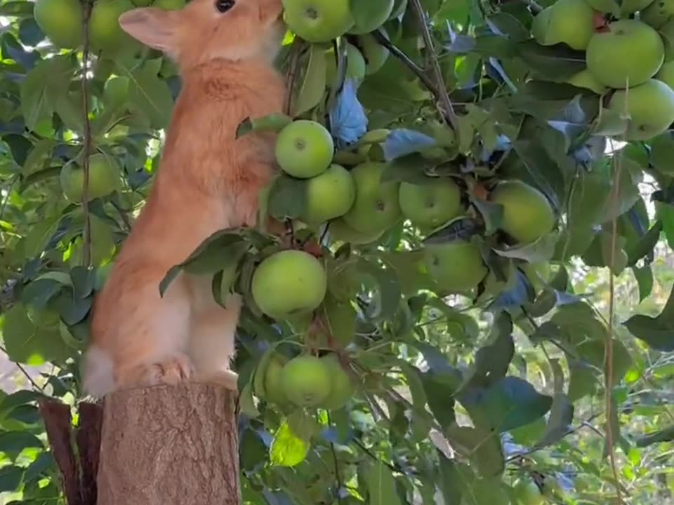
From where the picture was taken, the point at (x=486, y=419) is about 4.0 feet away.
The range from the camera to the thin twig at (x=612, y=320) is 4.2 feet.
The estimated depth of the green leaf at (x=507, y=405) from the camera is 4.0 feet.
